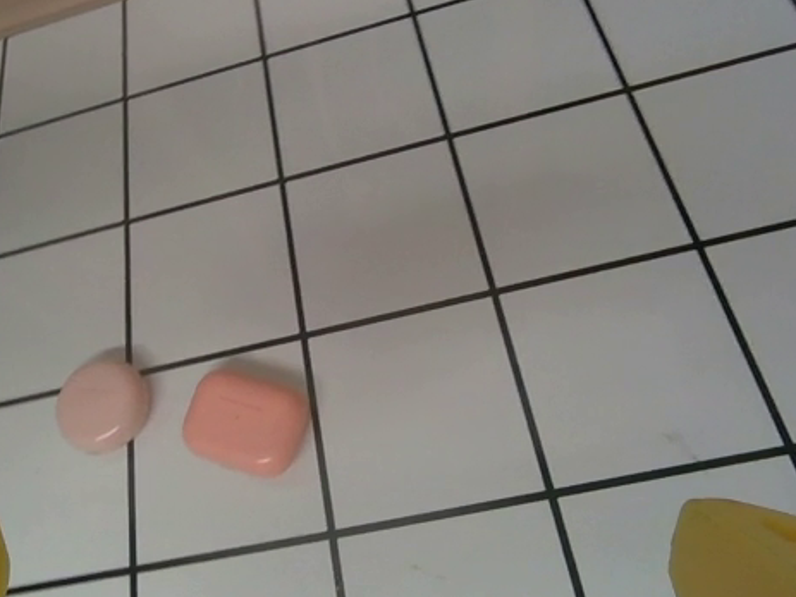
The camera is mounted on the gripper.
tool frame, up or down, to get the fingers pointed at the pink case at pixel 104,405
down
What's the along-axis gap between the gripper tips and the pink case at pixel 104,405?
8.4 inches
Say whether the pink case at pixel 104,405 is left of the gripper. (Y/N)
Y
